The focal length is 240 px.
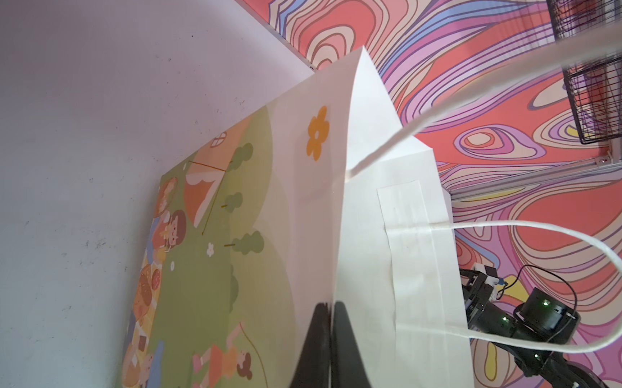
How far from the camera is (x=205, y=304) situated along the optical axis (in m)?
0.15

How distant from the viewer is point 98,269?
253mm

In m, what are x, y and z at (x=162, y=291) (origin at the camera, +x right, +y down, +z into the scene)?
(-0.119, 0.074, 0.207)

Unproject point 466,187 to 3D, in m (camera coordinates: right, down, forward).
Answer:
(0.613, -0.025, 0.912)

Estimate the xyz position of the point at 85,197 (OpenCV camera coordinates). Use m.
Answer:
(-0.225, 0.002, 0.257)

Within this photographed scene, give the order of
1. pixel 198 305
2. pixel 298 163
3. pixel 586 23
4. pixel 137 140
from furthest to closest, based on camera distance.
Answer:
pixel 586 23 > pixel 137 140 > pixel 198 305 > pixel 298 163

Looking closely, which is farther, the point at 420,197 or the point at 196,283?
the point at 420,197

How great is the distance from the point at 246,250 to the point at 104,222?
217 millimetres

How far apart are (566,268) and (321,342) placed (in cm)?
93.4

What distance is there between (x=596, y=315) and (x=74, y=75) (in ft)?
3.61

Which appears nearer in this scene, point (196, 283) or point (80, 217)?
point (196, 283)

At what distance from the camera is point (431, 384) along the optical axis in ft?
0.71

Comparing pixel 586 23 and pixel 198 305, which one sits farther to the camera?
pixel 586 23

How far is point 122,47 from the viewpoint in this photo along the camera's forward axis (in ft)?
0.99

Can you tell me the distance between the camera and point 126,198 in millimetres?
277

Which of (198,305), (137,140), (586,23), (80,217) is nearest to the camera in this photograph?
(198,305)

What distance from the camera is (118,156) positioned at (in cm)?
28.0

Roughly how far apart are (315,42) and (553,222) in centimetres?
85.4

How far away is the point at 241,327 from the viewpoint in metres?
0.12

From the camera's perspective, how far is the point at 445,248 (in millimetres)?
232

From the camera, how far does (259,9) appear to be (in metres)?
0.47

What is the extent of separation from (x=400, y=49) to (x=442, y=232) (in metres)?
0.43

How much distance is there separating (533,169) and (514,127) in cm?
23.7
